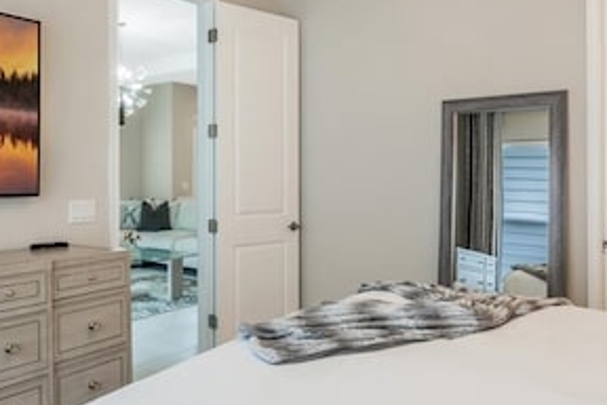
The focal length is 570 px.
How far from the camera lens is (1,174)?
7.60 feet

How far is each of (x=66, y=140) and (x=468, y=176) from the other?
225 centimetres

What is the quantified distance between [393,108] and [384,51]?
0.37 m

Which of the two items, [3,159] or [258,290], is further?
[258,290]

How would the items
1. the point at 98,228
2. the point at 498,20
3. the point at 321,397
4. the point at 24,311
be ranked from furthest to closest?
the point at 498,20 > the point at 98,228 > the point at 24,311 > the point at 321,397

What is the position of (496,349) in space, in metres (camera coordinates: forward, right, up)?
(1.78, 0.54, -0.42)

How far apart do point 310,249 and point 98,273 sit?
195 cm

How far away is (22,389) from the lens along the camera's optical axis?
2043 millimetres

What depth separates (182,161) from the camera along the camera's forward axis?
8.56m

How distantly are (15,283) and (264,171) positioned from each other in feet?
6.72

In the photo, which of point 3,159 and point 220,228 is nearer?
point 3,159

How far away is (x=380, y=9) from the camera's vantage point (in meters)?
3.75

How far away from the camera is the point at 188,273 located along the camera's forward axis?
23.1 ft

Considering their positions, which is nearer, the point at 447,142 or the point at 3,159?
the point at 3,159

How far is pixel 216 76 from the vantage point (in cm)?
354

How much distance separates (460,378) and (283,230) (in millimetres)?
2558

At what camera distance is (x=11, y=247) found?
243 centimetres

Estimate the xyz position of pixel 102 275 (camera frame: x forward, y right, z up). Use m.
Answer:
(2.38, -0.88, -0.31)

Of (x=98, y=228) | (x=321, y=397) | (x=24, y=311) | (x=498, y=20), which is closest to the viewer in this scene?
(x=321, y=397)

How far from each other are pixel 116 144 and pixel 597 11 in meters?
2.57

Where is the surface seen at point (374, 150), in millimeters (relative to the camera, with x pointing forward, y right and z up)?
(3797, 426, 338)

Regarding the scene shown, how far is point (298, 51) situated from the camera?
4061mm

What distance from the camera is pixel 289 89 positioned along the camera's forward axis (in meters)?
4.00
